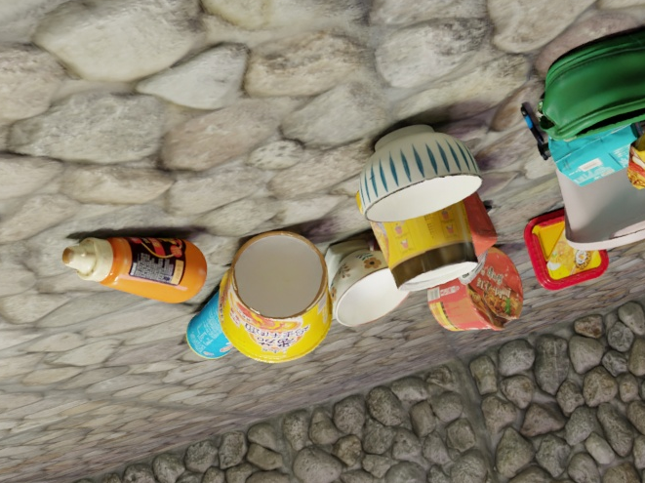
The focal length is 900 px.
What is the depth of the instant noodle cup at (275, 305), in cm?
103.3
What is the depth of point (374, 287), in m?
1.118
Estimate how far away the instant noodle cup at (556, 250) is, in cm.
140.4
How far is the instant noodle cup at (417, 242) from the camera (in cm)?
97.5
